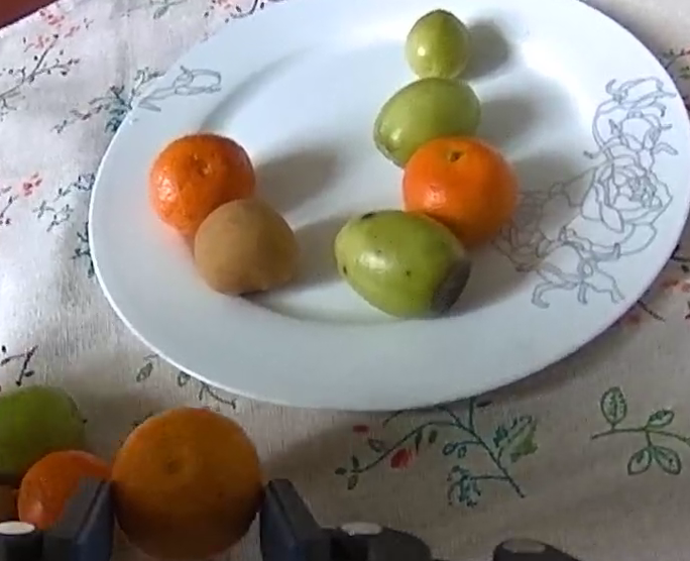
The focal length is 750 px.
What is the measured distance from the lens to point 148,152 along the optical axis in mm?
270

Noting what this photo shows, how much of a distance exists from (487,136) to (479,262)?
5.7 cm

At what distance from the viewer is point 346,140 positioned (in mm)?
262

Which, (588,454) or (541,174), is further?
(541,174)

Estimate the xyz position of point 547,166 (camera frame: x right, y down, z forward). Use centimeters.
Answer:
(6.6, -3.6, 23.6)

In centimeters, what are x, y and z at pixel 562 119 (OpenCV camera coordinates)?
(7.6, -5.4, 24.7)

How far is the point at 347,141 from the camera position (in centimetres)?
26.2

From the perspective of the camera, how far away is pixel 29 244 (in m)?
0.271

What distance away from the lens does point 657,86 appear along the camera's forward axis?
234mm

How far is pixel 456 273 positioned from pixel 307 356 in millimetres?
45

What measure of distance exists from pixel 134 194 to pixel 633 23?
20.8 cm

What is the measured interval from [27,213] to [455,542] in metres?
0.212

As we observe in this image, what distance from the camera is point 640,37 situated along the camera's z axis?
274mm

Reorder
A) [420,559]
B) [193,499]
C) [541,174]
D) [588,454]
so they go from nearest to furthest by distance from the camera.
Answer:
[420,559] → [193,499] → [588,454] → [541,174]

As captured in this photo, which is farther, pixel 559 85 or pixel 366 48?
pixel 366 48

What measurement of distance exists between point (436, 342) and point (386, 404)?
0.022 m

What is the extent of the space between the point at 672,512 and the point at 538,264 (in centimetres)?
7.7

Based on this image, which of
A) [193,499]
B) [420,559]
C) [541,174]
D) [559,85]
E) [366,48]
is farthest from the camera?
[366,48]

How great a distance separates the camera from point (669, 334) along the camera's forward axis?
0.190 meters

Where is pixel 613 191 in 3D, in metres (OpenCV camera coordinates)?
(0.082, -0.027, 0.216)

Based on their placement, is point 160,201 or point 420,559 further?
point 160,201

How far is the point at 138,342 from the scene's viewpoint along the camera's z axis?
0.762 ft

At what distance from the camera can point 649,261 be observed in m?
0.193
